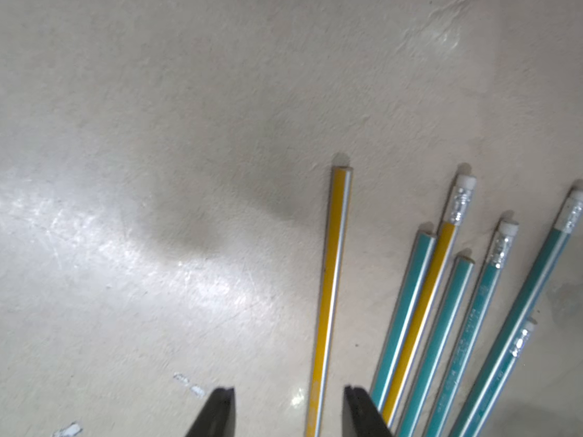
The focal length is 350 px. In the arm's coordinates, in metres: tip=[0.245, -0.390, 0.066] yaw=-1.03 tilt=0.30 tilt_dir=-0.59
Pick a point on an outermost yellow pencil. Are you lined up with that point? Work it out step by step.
Outermost yellow pencil: pixel (327, 293)
Going straight down, the gripper lands at: (262, 305)
Offset right in the image: about 0.027 m
Offset up in the image: about 0.002 m
Image right, in the arm's axes = (cos(yaw), sin(yaw)) = (cos(-1.03), sin(-1.03)) = (0.515, -0.857)
Image up, in the arm's axes = (-sin(yaw), cos(yaw)) = (0.857, 0.515)
Move = offset right * image right + offset up * image up = 0.027 * (0.515, -0.857) + 0.002 * (0.857, 0.515) = (0.016, -0.022) m
New position = tip + move = (0.245, -0.390) + (0.016, -0.022) = (0.261, -0.412) m
Length of the move = sqrt(0.016^2 + (-0.022)^2) = 0.027 m
Lined up (within 0.02 m)? 0.027 >= 0.02, so no
